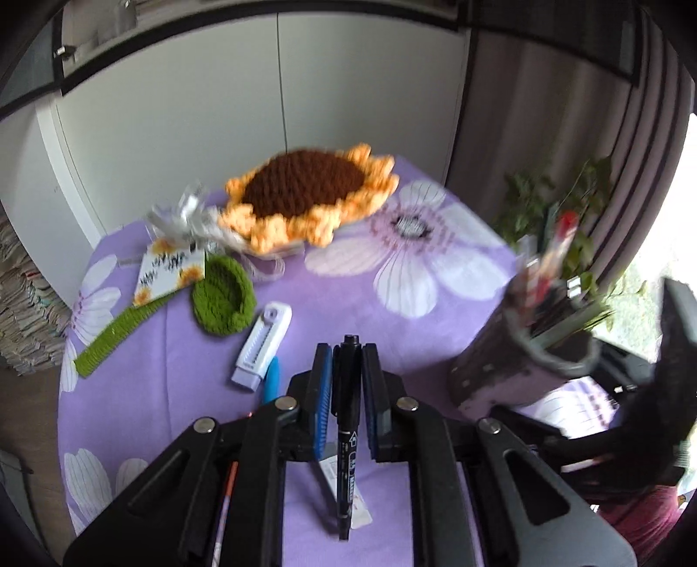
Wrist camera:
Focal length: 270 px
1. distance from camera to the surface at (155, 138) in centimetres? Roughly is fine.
approximately 40 cm
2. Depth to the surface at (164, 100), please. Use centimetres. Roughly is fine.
approximately 35 cm
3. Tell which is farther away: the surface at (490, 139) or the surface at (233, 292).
the surface at (490, 139)
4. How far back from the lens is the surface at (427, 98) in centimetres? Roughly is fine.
approximately 60 cm
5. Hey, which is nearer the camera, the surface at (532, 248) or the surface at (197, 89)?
the surface at (532, 248)
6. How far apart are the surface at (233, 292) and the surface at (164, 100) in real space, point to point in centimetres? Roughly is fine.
approximately 49 cm
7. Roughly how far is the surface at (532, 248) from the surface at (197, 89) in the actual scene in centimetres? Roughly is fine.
approximately 61 cm
